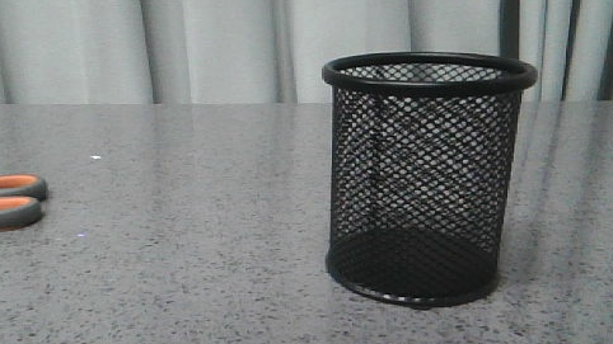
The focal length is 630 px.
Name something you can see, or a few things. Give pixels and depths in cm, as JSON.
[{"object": "black mesh pen cup", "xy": [422, 170], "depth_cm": 24.9}]
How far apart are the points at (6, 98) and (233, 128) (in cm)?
25.6
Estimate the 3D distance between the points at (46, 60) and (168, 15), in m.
0.145
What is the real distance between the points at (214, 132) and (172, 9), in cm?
14.0
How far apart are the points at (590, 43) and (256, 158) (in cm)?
38.1
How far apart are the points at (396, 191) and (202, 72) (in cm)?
45.3
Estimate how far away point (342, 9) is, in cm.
63.5
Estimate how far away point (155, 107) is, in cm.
71.2
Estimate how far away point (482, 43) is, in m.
0.681
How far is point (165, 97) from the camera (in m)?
0.715
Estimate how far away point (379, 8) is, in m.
0.628
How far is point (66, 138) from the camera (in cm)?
72.6
